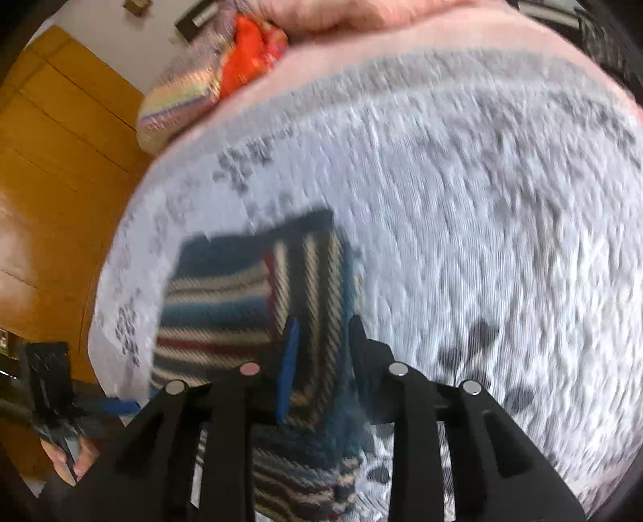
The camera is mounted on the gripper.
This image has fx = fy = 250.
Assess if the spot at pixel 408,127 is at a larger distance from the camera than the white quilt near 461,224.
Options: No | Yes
Yes
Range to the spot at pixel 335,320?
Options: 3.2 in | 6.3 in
6.3 in
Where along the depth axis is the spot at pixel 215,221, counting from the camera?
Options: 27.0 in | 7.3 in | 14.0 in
14.0 in
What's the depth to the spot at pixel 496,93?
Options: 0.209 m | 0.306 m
0.209 m
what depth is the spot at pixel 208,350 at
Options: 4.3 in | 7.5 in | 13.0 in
7.5 in
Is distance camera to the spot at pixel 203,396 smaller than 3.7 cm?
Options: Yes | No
No
